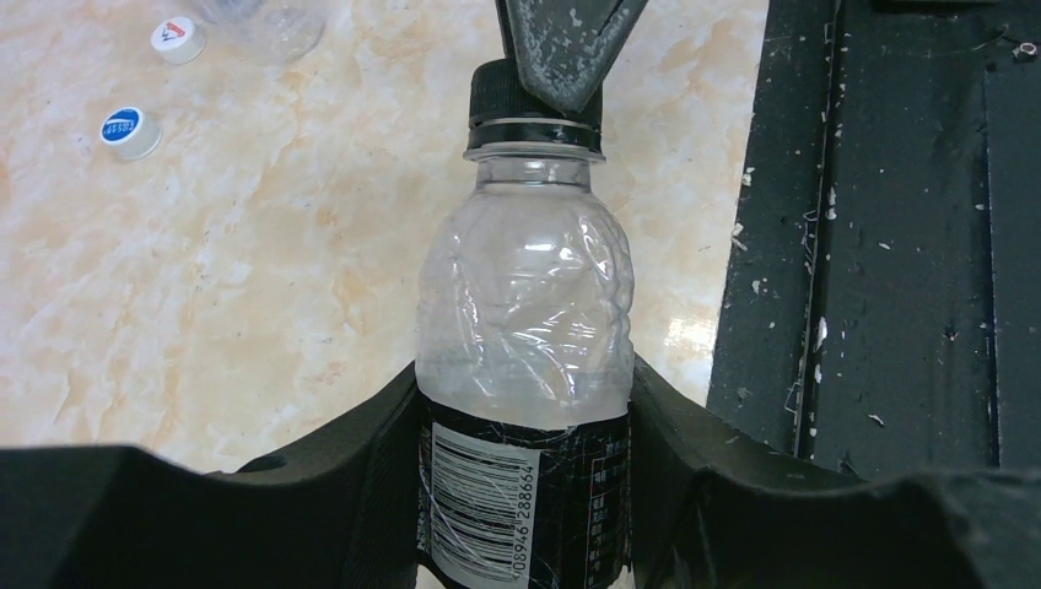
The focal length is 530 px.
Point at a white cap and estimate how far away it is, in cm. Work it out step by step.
Position in the image: (131, 134)
Edge pixels: (114, 151), (146, 115)
Size in pixels = √((146 − 114)² + (151 − 115)²) = 48 px
Real size ≈ 2.9 cm
Distance = focal length × real size ÷ size in pixels = 530 × 2.9 ÷ 48 = 32.0 cm
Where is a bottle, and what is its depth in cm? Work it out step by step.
Position in the image: (526, 279)
Edge pixels: (417, 323), (629, 323)
Size in pixels = 629 − 417 = 212 px
Real size ≈ 4.4 cm
Distance = focal length × real size ÷ size in pixels = 530 × 4.4 ÷ 212 = 11.0 cm
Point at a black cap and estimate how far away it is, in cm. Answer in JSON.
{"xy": [500, 98], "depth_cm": 10.7}
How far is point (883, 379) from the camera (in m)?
0.210
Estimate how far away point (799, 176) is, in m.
0.267
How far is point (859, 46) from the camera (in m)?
0.274
